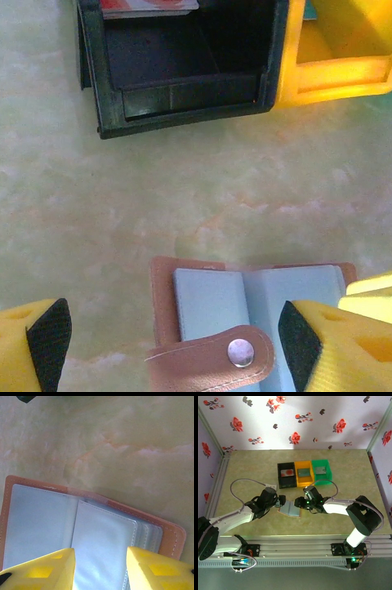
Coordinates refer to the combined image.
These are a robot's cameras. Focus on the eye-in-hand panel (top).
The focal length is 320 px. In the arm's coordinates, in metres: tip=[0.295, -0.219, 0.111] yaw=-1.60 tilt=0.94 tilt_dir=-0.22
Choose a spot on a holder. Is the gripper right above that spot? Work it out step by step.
Holder: at (258, 292)
Going straight down, the gripper lands at: (134, 312)
Gap right in the picture ≈ 0.072 m
Gap up in the picture ≈ 0.012 m
Picture right, in the arm's axes = (cos(yaw), sin(yaw)) = (cos(-1.60), sin(-1.60)) = (-0.029, -1.000)
Picture up, in the arm's axes = (-sin(yaw), cos(yaw)) = (1.000, -0.029)
Move = gap right * picture right + gap up * picture up = 0.072 * (-0.029, -1.000) + 0.012 * (1.000, -0.029) = (0.010, -0.072) m
New position = tip + move = (0.295, -0.219) + (0.010, -0.072) = (0.305, -0.291) m
Distance to move = sqrt(0.010^2 + (-0.072)^2) = 0.073 m
Lined up (within 0.02 m)? 0.073 >= 0.02, so no
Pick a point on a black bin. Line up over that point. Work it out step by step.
Black bin: at (189, 91)
Going straight down, the gripper lands at: (134, 312)
Gap right in the picture ≈ 0.019 m
Gap up in the picture ≈ 0.124 m
Picture right, in the arm's axes = (cos(yaw), sin(yaw)) = (cos(-1.60), sin(-1.60)) = (-0.029, -1.000)
Picture up, in the arm's axes = (-sin(yaw), cos(yaw)) = (1.000, -0.029)
Move = gap right * picture right + gap up * picture up = 0.019 * (-0.029, -1.000) + 0.124 * (1.000, -0.029) = (0.123, -0.023) m
New position = tip + move = (0.295, -0.219) + (0.123, -0.023) = (0.418, -0.242) m
Distance to move = sqrt(0.123^2 + (-0.023)^2) = 0.125 m
Lined up before moving (within 0.02 m)? 0.125 >= 0.02, so no
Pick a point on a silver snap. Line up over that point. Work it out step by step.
Silver snap: at (242, 352)
Going straight down, the gripper lands at: (134, 312)
Gap right in the picture ≈ 0.037 m
Gap up in the picture ≈ -0.018 m
Picture right, in the arm's axes = (cos(yaw), sin(yaw)) = (cos(-1.60), sin(-1.60)) = (-0.029, -1.000)
Picture up, in the arm's axes = (-sin(yaw), cos(yaw)) = (1.000, -0.029)
Move = gap right * picture right + gap up * picture up = 0.037 * (-0.029, -1.000) + (-0.018) * (1.000, -0.029) = (-0.019, -0.036) m
New position = tip + move = (0.295, -0.219) + (-0.019, -0.036) = (0.276, -0.255) m
Distance to move = sqrt((-0.019)^2 + (-0.036)^2) = 0.041 m
Lined up before moving (within 0.02 m)? 0.041 >= 0.02, so no
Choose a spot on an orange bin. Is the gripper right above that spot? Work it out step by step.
Orange bin: at (336, 74)
Going straight down, the gripper lands at: (134, 312)
Gap right in the picture ≈ 0.128 m
Gap up in the picture ≈ 0.161 m
Picture right, in the arm's axes = (cos(yaw), sin(yaw)) = (cos(-1.60), sin(-1.60)) = (-0.029, -1.000)
Picture up, in the arm's axes = (-sin(yaw), cos(yaw)) = (1.000, -0.029)
Move = gap right * picture right + gap up * picture up = 0.128 * (-0.029, -1.000) + 0.161 * (1.000, -0.029) = (0.157, -0.133) m
New position = tip + move = (0.295, -0.219) + (0.157, -0.133) = (0.452, -0.352) m
Distance to move = sqrt(0.157^2 + (-0.133)^2) = 0.206 m
Lined up (within 0.02 m)? 0.206 >= 0.02, so no
